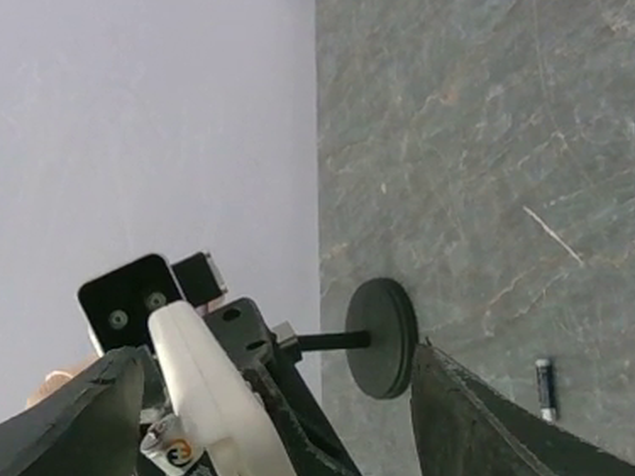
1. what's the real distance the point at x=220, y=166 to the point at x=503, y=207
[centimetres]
Straight line: 41.8 cm.
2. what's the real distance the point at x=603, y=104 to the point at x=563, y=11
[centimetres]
Straight line: 7.8 cm.
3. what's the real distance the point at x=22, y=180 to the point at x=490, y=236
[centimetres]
Straight line: 50.4 cm.
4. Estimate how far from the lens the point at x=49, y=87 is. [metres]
It's 0.802 m away.
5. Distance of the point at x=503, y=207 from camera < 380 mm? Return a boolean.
False
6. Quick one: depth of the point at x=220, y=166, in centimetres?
Close to 87.8 cm.
